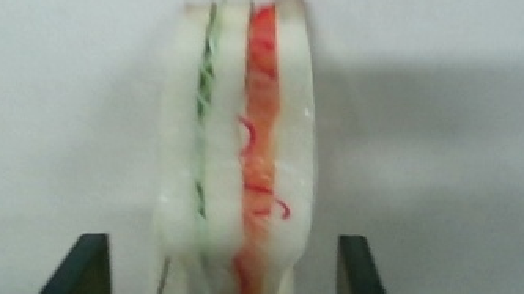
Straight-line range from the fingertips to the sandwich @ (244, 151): 3.9 cm.
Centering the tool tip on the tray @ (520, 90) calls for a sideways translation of 11.1 cm right.
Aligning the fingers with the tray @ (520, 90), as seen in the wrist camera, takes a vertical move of 2.9 cm up.
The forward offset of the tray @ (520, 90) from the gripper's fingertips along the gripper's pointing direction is 8.4 cm.
